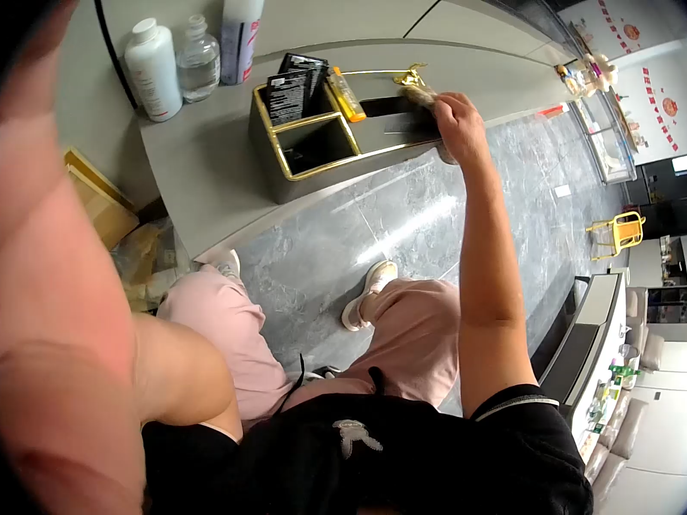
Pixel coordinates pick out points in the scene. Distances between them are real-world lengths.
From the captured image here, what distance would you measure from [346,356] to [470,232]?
642 mm

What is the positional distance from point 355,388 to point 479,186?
1.194 ft

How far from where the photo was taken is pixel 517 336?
255 mm

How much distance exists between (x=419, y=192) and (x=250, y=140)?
76.9 cm

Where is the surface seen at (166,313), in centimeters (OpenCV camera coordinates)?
(-20.1, 6.1, 24.5)

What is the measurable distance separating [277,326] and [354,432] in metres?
0.559

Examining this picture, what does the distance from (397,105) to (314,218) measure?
50.0 cm

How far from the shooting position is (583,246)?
1.857 m

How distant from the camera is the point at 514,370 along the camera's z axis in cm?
22.1

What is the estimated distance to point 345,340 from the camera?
2.717 feet

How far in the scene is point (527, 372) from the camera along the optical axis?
0.709 ft

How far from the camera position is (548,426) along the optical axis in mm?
159

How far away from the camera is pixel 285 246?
79.1cm

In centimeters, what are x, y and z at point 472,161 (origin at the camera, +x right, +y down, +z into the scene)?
(15.8, -12.1, 28.4)

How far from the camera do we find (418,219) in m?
0.983

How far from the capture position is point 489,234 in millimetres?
289

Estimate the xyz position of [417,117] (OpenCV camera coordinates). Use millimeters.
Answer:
(117, -230, 377)

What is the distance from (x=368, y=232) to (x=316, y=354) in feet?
1.449
